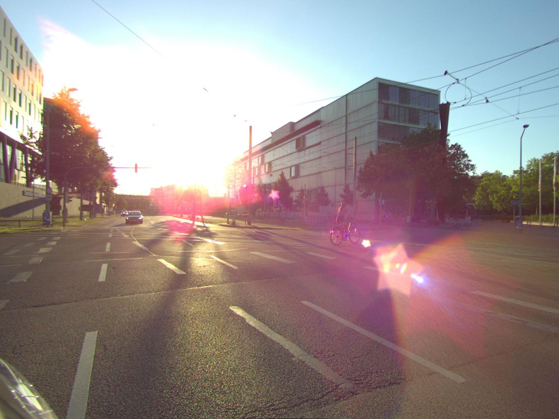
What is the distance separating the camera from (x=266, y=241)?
16.1 m

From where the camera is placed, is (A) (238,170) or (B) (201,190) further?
(B) (201,190)

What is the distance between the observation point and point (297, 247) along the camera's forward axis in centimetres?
1348

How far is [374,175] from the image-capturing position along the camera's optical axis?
168 ft

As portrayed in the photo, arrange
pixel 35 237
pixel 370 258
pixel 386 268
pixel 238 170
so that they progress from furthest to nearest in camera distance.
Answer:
1. pixel 238 170
2. pixel 35 237
3. pixel 370 258
4. pixel 386 268

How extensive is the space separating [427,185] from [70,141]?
133 ft

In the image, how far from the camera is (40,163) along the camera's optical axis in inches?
1350

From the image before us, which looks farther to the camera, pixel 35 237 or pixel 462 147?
pixel 462 147

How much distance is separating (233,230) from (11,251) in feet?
43.7

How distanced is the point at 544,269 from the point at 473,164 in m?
55.9

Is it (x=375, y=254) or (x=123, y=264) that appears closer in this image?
(x=123, y=264)

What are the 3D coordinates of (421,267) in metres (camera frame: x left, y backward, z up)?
(-3.53, -8.48, -1.40)

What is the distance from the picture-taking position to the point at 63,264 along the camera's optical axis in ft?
32.4

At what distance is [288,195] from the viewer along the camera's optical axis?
49.1 meters

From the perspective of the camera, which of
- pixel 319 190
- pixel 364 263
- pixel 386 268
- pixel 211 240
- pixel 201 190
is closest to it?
pixel 386 268

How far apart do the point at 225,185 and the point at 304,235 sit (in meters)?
14.1

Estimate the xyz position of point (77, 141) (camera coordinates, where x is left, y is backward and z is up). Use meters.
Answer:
(20.59, -36.46, 6.75)

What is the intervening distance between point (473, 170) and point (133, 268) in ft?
197

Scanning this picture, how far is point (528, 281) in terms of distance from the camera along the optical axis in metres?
6.79

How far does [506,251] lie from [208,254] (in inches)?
416

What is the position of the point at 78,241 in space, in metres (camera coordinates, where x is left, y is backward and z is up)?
(9.22, -16.42, -1.45)

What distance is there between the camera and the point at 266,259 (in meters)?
10.4

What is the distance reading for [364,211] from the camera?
6652 cm
